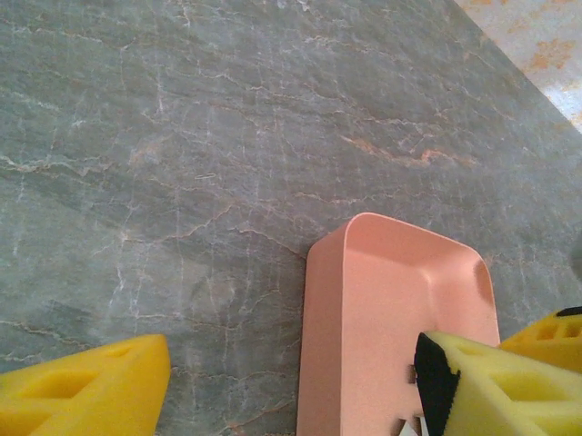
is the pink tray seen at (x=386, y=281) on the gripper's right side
Yes

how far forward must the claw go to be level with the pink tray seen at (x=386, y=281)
Roughly 137 mm

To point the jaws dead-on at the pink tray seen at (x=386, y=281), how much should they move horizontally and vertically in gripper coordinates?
Right by 67 mm; down by 76 mm

